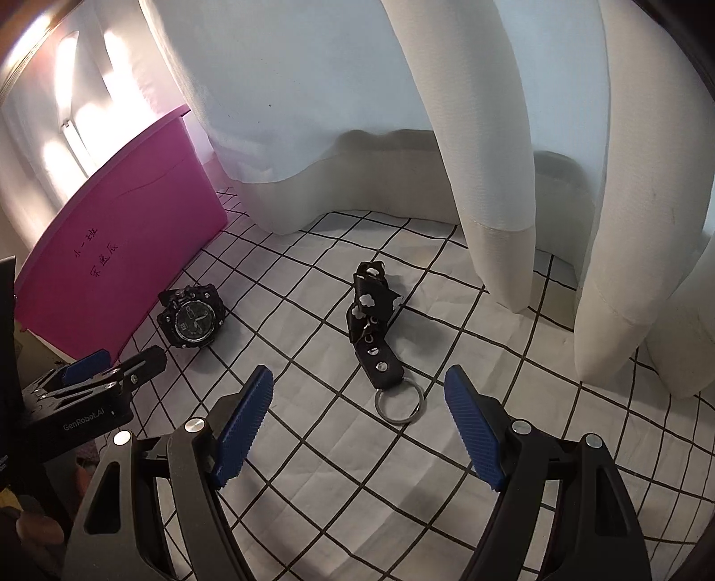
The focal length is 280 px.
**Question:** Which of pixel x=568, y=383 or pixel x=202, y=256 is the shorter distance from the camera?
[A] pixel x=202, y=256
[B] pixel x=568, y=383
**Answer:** B

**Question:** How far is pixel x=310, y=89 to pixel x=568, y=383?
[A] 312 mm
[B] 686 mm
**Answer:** A

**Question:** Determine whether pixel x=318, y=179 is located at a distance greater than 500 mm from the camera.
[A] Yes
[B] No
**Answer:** B

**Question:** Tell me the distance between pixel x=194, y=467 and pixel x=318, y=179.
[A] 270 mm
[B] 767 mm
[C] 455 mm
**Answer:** A

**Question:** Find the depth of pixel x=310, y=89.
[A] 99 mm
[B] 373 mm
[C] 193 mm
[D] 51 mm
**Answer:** C

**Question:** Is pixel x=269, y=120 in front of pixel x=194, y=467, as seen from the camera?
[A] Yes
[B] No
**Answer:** B

